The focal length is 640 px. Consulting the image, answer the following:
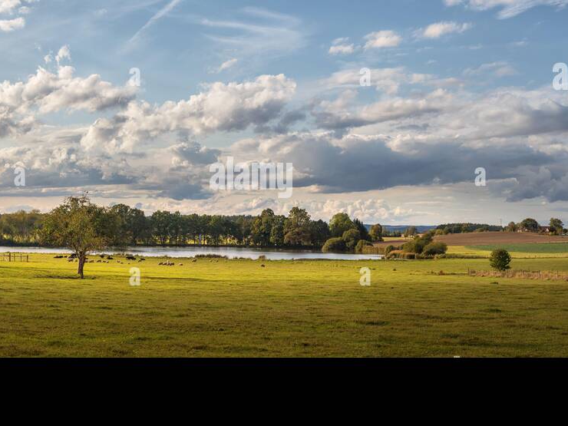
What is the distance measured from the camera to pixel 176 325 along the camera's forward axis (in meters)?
26.9

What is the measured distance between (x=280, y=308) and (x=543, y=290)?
24798mm

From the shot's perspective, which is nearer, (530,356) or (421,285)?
(530,356)

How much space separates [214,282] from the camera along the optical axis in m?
58.9

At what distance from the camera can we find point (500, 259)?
7909 centimetres

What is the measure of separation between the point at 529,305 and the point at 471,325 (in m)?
11.0

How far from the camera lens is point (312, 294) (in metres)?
46.1

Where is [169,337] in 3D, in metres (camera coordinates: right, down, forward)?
(-4.23, 4.58, 23.36)

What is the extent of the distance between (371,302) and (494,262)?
4469cm

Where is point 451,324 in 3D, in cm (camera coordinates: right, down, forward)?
(740, 493, 2877)

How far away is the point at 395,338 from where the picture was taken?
955 inches

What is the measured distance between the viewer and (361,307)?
119 feet

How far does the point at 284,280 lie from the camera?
64.5 m

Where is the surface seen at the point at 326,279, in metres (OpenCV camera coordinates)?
(4.56, 7.13, 69.46)

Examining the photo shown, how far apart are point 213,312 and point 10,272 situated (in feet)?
149

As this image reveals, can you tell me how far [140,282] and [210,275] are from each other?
1800cm

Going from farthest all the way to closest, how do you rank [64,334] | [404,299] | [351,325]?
[404,299] → [351,325] → [64,334]

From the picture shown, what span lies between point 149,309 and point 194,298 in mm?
7463

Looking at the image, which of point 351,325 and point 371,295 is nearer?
point 351,325

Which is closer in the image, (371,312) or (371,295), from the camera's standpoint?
(371,312)

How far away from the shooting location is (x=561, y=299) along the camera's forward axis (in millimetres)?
41533
